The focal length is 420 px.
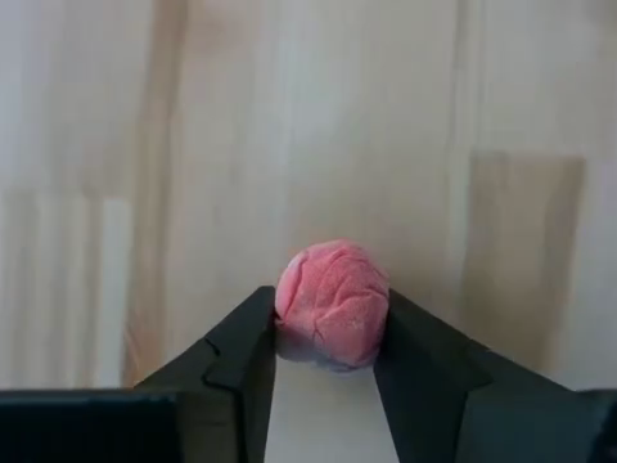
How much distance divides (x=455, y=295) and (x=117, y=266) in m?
0.096

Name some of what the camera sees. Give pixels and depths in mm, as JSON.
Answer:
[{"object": "pink berry", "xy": [332, 306], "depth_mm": 86}]

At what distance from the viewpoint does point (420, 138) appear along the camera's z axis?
11.8 cm

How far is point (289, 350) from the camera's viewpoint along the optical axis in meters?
0.088

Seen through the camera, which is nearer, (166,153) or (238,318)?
(238,318)

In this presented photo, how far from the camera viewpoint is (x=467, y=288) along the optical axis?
0.116 m

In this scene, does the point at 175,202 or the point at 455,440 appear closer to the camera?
the point at 455,440

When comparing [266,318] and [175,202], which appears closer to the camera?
[266,318]

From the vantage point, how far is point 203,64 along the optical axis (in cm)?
12.0

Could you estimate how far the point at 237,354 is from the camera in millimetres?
67

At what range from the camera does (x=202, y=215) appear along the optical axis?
11.8cm

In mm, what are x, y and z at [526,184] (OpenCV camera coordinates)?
(60, -13, 117)

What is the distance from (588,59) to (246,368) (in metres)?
0.124

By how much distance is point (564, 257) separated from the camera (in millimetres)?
116

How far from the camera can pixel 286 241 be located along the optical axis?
0.117m

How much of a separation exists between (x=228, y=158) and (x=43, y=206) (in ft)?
0.186

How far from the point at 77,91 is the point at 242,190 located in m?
0.057

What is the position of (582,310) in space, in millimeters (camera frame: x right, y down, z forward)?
(75, 22, 115)
